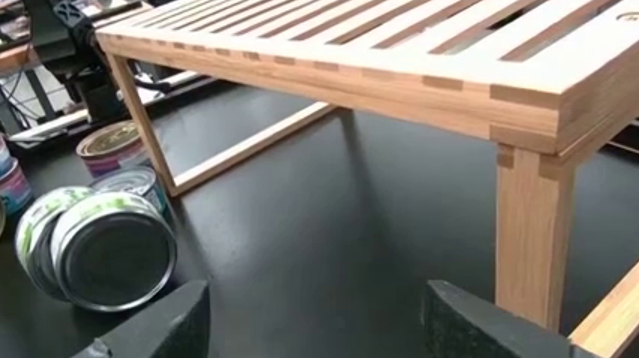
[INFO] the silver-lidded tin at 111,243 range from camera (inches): 13.3
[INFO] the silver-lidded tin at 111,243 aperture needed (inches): 3.4
